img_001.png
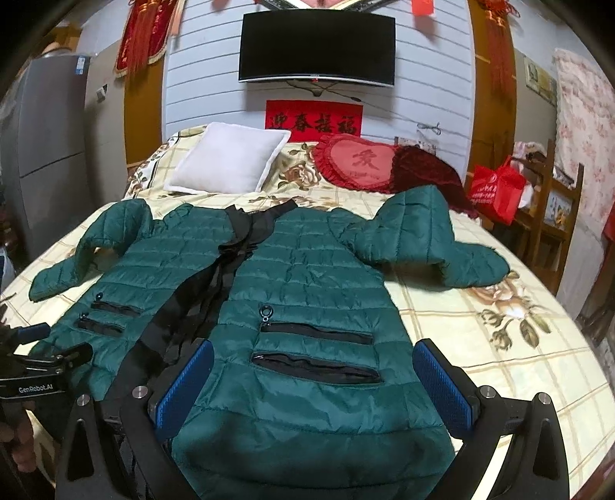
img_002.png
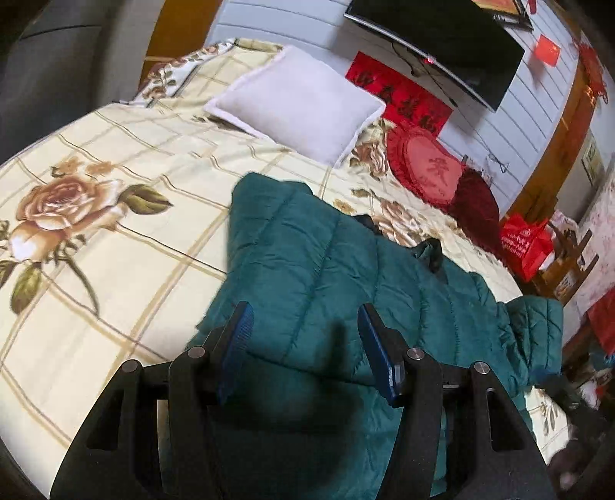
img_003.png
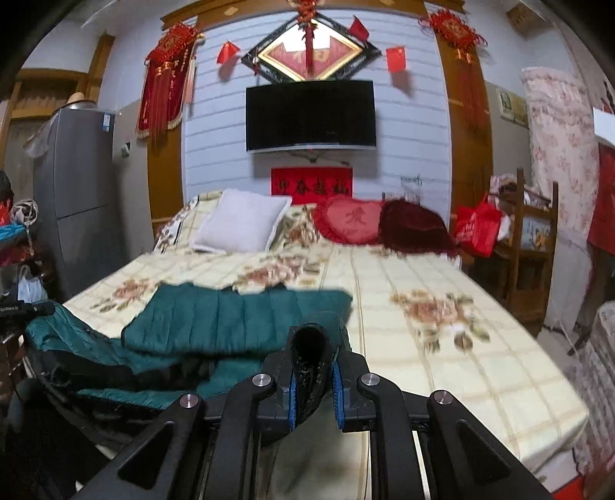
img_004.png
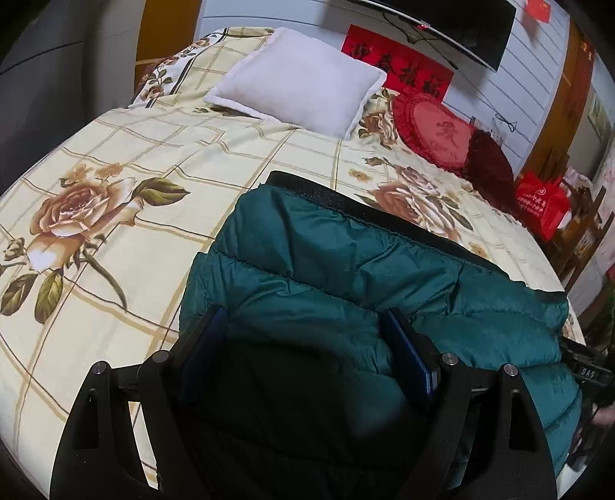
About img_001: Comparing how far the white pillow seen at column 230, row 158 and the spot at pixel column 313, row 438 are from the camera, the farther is the white pillow seen at column 230, row 158.
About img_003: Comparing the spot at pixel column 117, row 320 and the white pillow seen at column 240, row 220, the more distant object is the white pillow seen at column 240, row 220.
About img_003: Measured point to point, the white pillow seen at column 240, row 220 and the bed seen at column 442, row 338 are 955 mm apart.
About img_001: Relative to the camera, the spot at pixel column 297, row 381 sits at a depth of 171 mm.
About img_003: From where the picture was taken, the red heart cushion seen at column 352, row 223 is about 1242 mm away.
